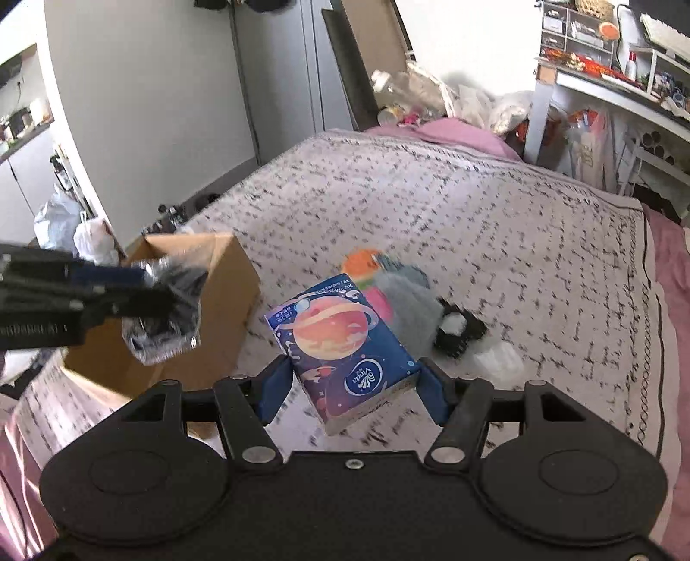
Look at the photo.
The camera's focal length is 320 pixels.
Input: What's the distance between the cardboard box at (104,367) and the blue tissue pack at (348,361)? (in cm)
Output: Roughly 33.0 cm.
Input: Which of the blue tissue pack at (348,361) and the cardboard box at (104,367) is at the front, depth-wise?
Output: Going with the blue tissue pack.
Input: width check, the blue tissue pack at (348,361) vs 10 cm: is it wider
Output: no
